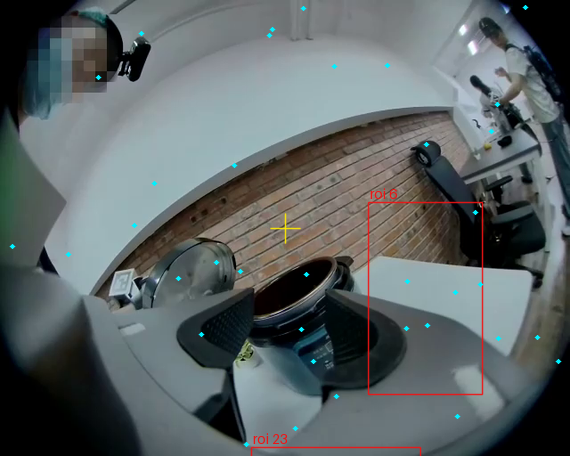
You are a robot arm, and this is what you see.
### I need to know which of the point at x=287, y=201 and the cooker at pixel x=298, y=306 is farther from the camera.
point at x=287, y=201

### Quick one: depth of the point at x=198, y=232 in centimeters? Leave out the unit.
61.4

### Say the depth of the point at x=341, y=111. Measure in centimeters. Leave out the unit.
54.2

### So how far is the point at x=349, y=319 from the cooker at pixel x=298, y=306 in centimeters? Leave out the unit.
9.6

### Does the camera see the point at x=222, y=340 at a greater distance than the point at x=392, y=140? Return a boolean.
False

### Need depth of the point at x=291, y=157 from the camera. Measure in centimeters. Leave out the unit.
65.7

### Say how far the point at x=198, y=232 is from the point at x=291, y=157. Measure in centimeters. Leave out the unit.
61.7

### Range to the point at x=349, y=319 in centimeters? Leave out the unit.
7.4

